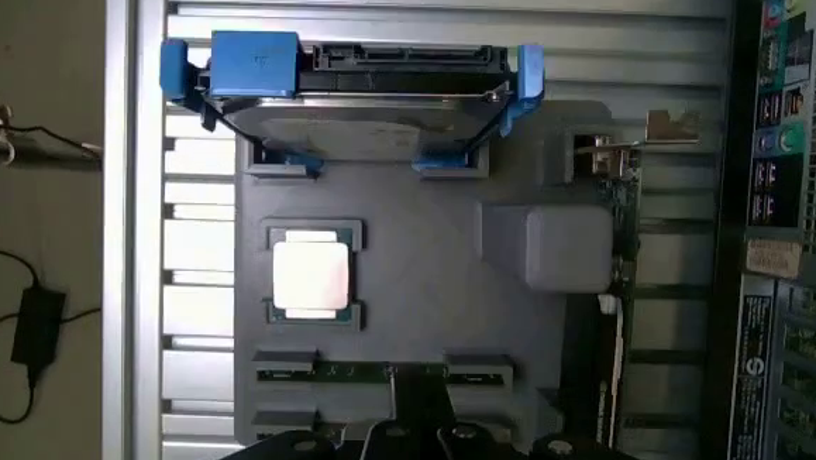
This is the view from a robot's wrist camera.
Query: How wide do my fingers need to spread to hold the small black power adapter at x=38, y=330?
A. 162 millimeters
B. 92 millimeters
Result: B.
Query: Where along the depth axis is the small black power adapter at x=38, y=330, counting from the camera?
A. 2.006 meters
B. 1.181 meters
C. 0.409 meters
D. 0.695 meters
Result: B.
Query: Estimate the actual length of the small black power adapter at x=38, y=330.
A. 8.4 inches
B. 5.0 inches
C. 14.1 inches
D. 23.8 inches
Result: A.
